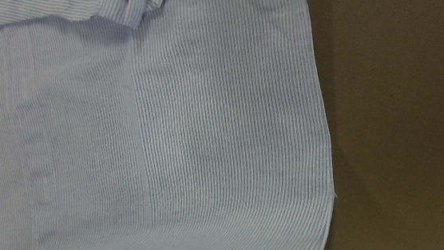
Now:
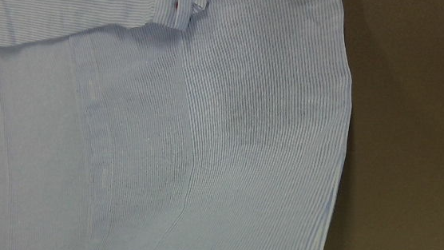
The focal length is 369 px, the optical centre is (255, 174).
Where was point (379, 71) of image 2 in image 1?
[357, 86]
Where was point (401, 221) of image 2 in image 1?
out of view
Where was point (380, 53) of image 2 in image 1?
[357, 67]
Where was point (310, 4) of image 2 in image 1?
[279, 11]
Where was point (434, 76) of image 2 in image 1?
[417, 92]
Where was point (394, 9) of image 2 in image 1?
[372, 18]
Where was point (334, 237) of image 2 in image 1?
out of view
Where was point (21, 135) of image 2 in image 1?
out of view
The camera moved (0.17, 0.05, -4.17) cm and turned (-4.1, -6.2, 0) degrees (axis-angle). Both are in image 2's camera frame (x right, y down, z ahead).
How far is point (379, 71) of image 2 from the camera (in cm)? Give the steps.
In image 1: (357, 86)
Lens distortion: small
Corrected for the turn = (357, 86) rotated by (4.1, 6.2, 0) degrees = (404, 54)
Parallax in x = 404 - 379 = 25 px
Pixels from centre = 404 - 255 = 149 px
Depth = (focal length * move right - pixels from centre * move ahead) / parallax = (369 * 0.17 - 149 * (-4.17)) / 25 = (62.73 - (-621.33)) / 25 = 684.06 / 25 = 27.4 cm
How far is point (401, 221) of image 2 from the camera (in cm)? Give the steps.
In image 1: out of view, so can't triangulate
Depth ~ 29.3 cm
